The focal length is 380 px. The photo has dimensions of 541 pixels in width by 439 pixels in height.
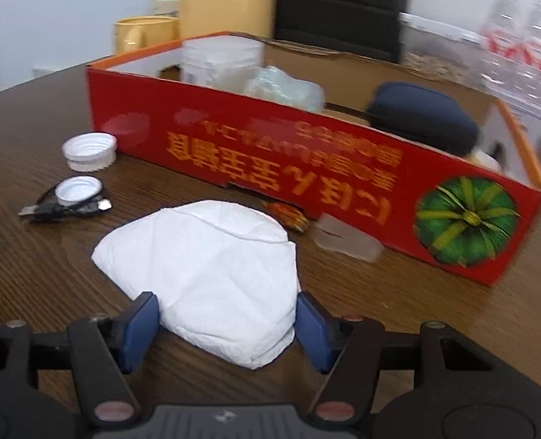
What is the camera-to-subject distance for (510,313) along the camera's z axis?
18.7 cm

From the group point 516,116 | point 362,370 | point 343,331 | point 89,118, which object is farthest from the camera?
point 516,116

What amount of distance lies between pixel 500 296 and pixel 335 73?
0.30 metres

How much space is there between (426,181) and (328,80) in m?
0.26

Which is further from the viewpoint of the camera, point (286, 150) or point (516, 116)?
point (516, 116)

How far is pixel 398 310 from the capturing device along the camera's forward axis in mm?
185

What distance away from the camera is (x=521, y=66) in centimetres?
44.5

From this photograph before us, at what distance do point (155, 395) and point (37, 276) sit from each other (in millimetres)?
96

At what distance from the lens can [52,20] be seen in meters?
0.94

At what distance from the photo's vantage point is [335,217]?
0.744ft

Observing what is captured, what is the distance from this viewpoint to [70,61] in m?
1.00

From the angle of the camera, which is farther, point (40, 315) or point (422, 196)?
point (422, 196)

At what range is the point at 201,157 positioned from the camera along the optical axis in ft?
0.82

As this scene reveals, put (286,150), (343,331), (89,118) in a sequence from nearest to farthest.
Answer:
(343,331)
(286,150)
(89,118)

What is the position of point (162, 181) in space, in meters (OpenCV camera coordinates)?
(-0.076, -0.027, 0.257)

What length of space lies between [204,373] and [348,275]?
96mm

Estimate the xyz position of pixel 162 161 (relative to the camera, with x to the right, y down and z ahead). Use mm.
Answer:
(-79, -43, 268)

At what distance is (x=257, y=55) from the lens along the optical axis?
28.3cm

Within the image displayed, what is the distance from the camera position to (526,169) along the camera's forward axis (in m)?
0.20

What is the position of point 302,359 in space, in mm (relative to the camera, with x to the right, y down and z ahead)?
(15, 60, 153)

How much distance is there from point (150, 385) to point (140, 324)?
4.3 centimetres

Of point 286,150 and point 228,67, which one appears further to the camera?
point 228,67

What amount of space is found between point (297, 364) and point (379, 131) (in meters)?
0.12
